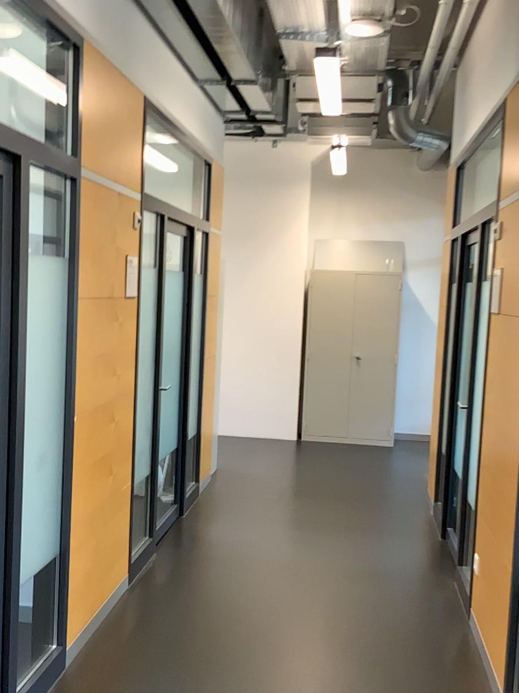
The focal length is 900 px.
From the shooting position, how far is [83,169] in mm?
4023

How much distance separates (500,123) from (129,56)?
1799mm

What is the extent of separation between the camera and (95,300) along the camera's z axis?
13.6 feet

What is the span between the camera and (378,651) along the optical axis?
4095 millimetres

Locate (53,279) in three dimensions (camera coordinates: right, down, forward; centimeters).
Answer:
(-82, -27, 356)

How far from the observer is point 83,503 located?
13.4ft

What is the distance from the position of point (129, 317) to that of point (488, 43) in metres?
2.30

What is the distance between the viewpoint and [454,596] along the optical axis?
16.0ft

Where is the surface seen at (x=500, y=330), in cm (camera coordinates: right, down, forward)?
(104, -7, 394)

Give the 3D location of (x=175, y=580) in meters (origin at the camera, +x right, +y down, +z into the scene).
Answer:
(-0.47, 1.30, 4.96)

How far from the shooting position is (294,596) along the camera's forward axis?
15.7 feet

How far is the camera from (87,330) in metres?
4.05

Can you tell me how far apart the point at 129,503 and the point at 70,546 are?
105 centimetres

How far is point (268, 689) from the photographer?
3.65 metres

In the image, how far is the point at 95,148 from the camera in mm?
4117
